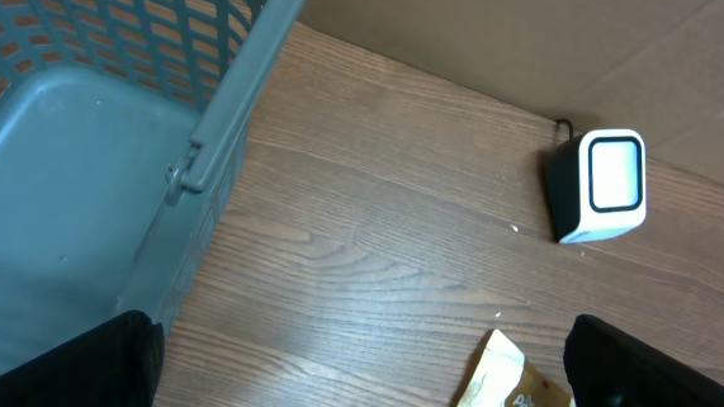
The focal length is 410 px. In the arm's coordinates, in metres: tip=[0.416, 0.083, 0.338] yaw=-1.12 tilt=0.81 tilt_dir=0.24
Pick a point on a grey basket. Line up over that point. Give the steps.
Grey basket: pixel (100, 100)
Where the gripper would land: (279, 331)
Offset right in the picture ≈ -0.204 m
Offset up in the picture ≈ 0.229 m
Picture right, in the arm's axes = (cos(yaw), sin(yaw)) = (cos(-1.12), sin(-1.12)) = (0.436, -0.900)
Picture up, in the arm's axes = (-sin(yaw), cos(yaw)) = (0.900, 0.436)
Move = offset right · picture right + offset up · picture up = -0.204 · (0.436, -0.900) + 0.229 · (0.900, 0.436) = (0.117, 0.283) m
Goal = tip + move = (0.416, 0.083) + (0.117, 0.283) = (0.533, 0.366) m
Length of the move = √(0.117² + 0.283²) = 0.306 m
Lined up before the move (within 0.02 m)? 0.306 ≥ 0.02, so no
